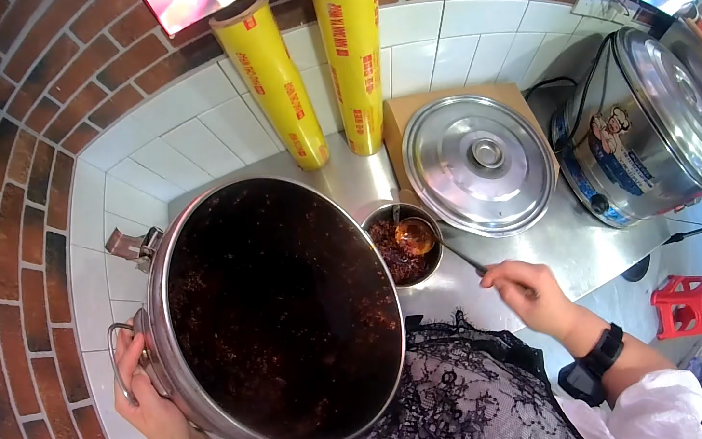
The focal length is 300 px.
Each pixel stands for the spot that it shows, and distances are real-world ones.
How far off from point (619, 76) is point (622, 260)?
0.501 metres

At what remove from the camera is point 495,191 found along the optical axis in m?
0.533

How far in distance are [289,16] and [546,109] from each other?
2.435 feet

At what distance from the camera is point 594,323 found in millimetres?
247

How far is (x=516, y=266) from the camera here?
11.90 inches

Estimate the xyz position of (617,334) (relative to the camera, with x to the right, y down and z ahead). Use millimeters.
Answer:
(310, 127, 220)

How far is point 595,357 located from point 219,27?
1.930ft

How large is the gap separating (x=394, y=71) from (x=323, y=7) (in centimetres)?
29.7

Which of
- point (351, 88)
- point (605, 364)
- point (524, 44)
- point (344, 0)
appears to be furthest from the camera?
point (524, 44)

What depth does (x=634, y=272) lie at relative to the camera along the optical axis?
3.531ft

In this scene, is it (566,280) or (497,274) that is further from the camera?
(566,280)

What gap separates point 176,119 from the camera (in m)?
0.493

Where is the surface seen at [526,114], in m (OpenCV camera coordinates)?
(0.426, -0.269, 0.605)

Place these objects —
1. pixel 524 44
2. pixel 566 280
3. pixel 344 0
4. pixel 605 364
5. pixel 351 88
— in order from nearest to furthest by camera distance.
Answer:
1. pixel 605 364
2. pixel 344 0
3. pixel 351 88
4. pixel 524 44
5. pixel 566 280

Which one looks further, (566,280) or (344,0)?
(566,280)

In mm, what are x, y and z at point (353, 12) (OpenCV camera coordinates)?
(-1, -265, 313)

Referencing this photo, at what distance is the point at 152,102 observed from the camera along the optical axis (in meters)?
0.420

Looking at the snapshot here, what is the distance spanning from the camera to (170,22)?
0.253 m

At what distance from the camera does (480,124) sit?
0.588 m

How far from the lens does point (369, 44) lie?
1.255 ft

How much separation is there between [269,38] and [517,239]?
661mm

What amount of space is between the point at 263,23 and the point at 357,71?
0.556 ft
